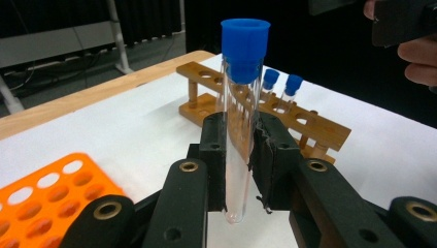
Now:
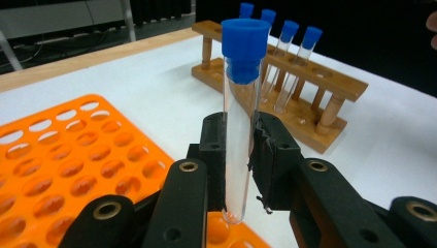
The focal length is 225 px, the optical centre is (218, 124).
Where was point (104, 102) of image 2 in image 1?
[88, 159]
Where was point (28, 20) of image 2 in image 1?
[18, 49]
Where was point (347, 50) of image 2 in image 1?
[335, 66]
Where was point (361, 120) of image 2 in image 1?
[349, 153]
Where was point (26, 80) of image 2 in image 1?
[13, 127]
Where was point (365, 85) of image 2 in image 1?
[348, 130]
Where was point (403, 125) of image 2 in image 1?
[391, 156]
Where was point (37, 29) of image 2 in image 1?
[28, 57]
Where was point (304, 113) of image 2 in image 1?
hidden
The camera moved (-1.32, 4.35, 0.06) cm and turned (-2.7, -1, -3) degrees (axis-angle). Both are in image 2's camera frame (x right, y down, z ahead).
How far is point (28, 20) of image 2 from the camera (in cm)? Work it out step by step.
In image 1: (18, 49)
Lens distortion: small
Corrected for the turn = (18, 49) rotated by (2.7, 1, 3) degrees = (26, 28)
Shift in y = 28 − 20 = 8 px, too small to triangulate
Estimated depth ≈ 129.8 cm
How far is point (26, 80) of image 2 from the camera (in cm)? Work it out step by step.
In image 1: (13, 127)
Lens distortion: small
Corrected for the turn = (13, 127) rotated by (2.7, 1, 3) degrees = (20, 106)
Shift in y = 106 − 80 = 26 px
Pixels from centre = 106 − 124 = -18 px
Depth = (focal length × move down − pixels from centre × move ahead) / shift = (225 × 4.35 − (-18) × 0.06) / 26 = (978.75 − (-1.08)) / 26 = 979.83 / 26 = 37.7 cm
